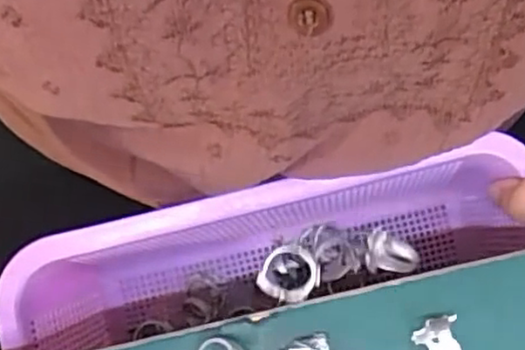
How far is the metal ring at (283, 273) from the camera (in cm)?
29.7
